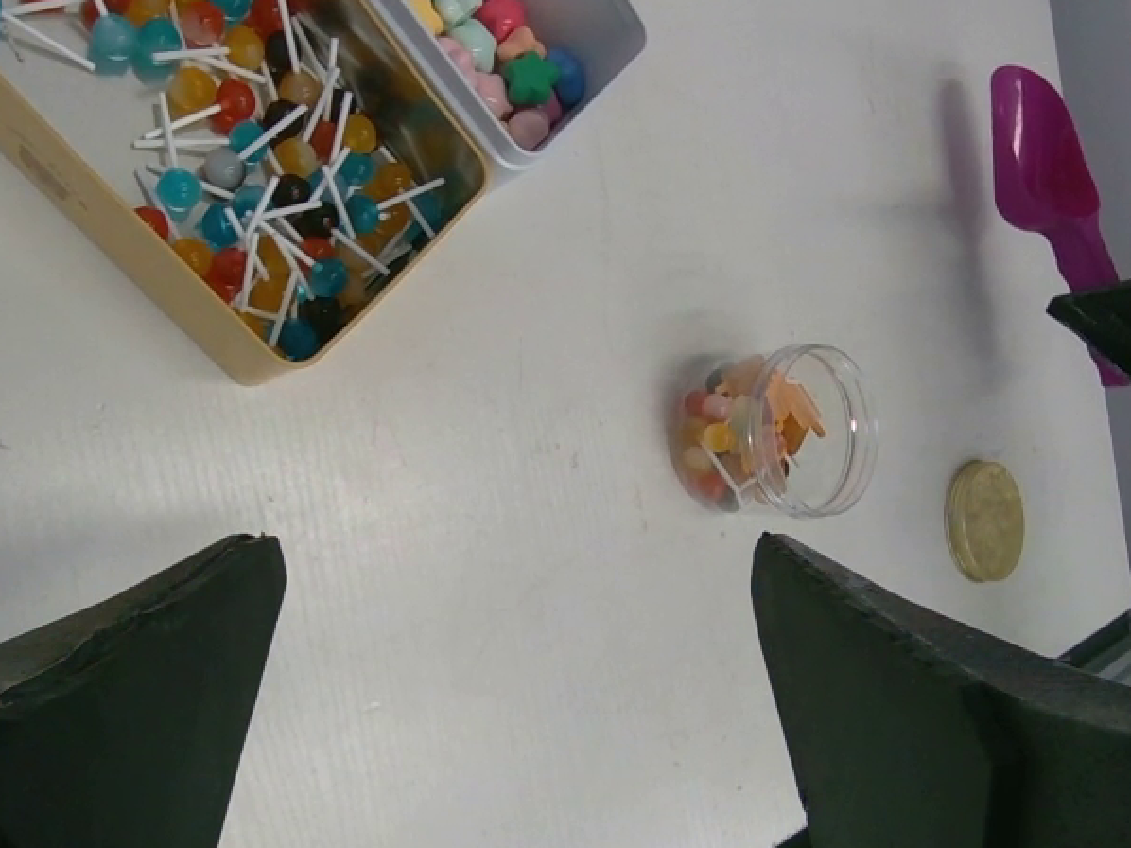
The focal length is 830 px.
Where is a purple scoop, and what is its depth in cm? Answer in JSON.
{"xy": [1046, 194], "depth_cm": 54.1}
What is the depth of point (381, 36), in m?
0.287
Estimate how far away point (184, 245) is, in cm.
27.7
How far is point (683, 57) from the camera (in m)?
0.434
